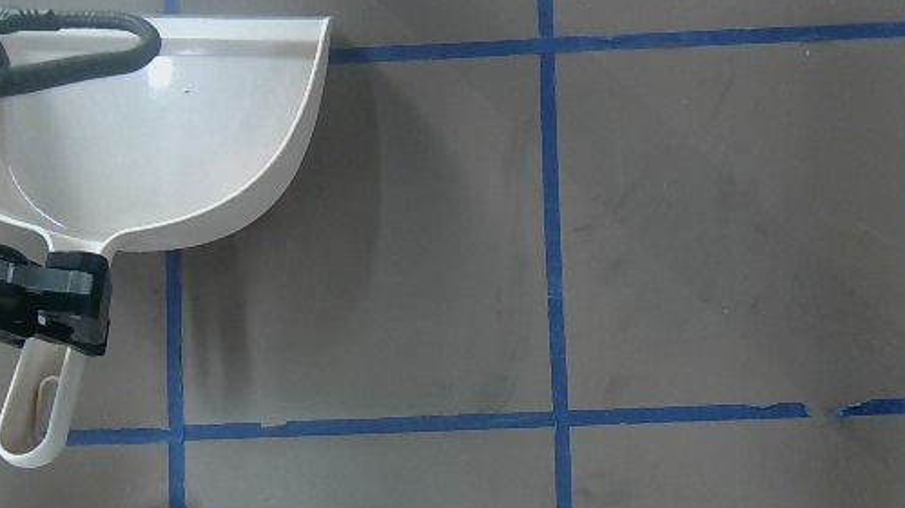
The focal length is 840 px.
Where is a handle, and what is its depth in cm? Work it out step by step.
Position in the image: (37, 416)
Edge pixels: (8, 397), (71, 413)
Size in pixels = sqrt((71 - 8)**2 + (413 - 397)**2) = 65 px
Actual size ~ 3.4 cm
Distance = focal length * actual size / size in pixels = 840 * 3.4 / 65 = 43.9 cm
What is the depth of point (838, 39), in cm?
53.1
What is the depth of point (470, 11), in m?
0.537
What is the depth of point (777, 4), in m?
0.532
